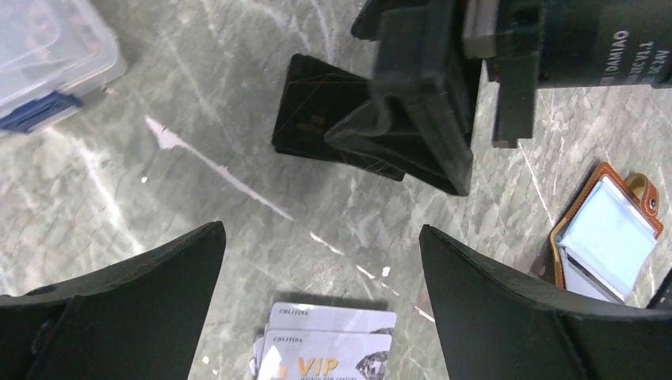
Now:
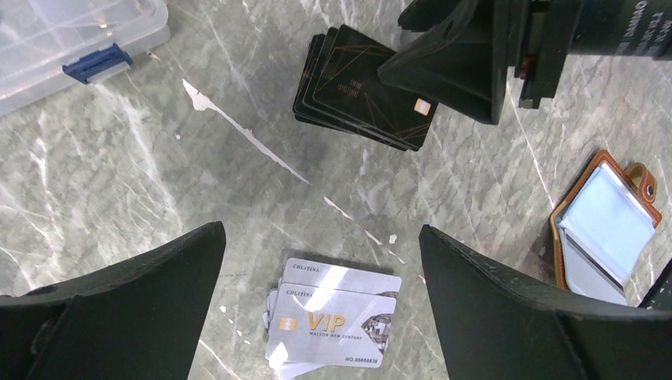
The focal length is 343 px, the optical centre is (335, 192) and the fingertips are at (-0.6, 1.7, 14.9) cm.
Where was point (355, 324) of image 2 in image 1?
[349, 366]
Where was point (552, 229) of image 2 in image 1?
[552, 248]
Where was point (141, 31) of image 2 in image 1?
[89, 71]
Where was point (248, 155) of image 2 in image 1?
[224, 194]
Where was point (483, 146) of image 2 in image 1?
[478, 166]
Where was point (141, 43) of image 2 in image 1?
[93, 80]
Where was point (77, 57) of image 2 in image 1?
[11, 108]
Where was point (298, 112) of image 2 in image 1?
[276, 144]
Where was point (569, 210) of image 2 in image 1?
[569, 229]
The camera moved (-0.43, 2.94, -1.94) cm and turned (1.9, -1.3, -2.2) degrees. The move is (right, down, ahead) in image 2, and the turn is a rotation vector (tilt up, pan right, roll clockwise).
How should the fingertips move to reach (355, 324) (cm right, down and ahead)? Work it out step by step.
In image 1: (349, 366)
Lens distortion: small
Without the rotation = (349, 366) rotated by (-1.9, 1.3, 2.2) degrees = (350, 381)
Disparity in y = 381 - 324 = 57 px
Pixels from centre = 381 - 192 = 189 px
Depth = (focal length · move down - pixels from centre · move ahead) / disparity = (343 · 2.94 - 189 · (-1.94)) / 57 = (1008.42 - (-366.66)) / 57 = 1375.08 / 57 = 24.1 cm
Right of the camera = (x - centre x) · depth / focal length = (355 - 335) · 24.1 / 343 = 1.4 cm
Down from the camera = (y - centre y) · depth / focal length = (324 - 192) · 24.1 / 343 = 9.3 cm
Offset = (right, down, depth) - fingertips = (1.4, 9.3, 24.1) - (-0.6, 1.7, 14.9) = (2.0, 7.6, 9.2) cm
Would the fingertips close on that exact spot? no
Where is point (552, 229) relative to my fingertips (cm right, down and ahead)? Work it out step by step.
In image 1: (552, 248)
Lens distortion: small
Without the rotation = (552, 248) rotated by (-1.9, 1.3, 2.2) degrees = (562, 269)
Disparity in y = 269 - 229 = 40 px
Pixels from centre = 269 - 192 = 77 px
Depth = (focal length · move down - pixels from centre · move ahead) / disparity = (343 · 2.94 - 77 · (-1.94)) / 40 = (1008.42 - (-149.38)) / 40 = 1157.8 / 40 = 28.9 cm
Right of the camera ≈ 18.5 cm
Down from the camera ≈ 3.2 cm
Offset = (right, down, depth) - fingertips = (18.5, 3.2, 28.9) - (-0.6, 1.7, 14.9) = (19.1, 1.5, 14.0) cm
Would the fingertips close on that exact spot? no
